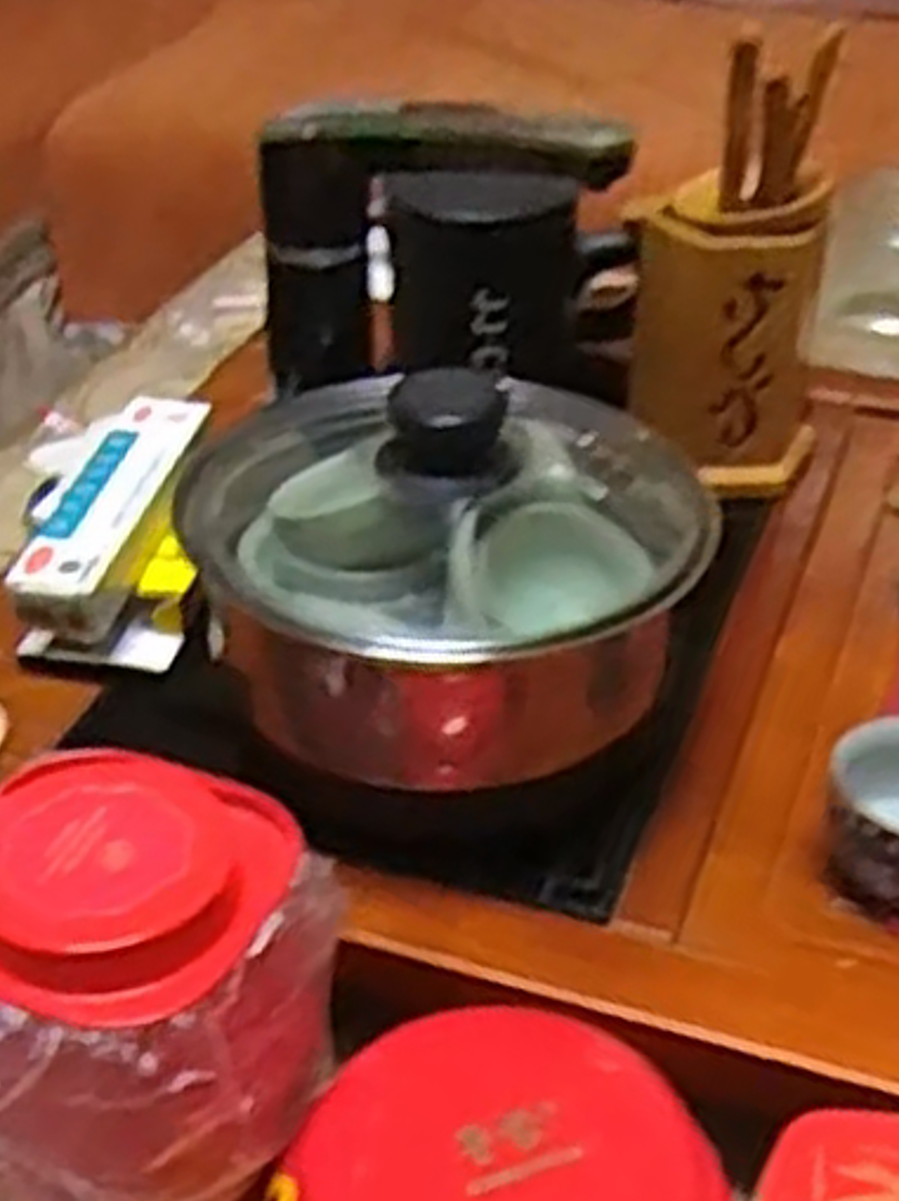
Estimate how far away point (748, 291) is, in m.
0.64
